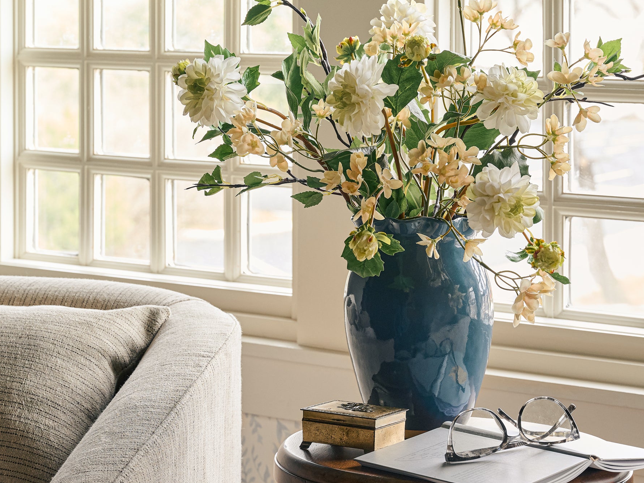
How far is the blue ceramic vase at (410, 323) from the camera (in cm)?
285.2
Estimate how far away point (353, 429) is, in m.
2.816
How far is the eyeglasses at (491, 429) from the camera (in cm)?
283.4
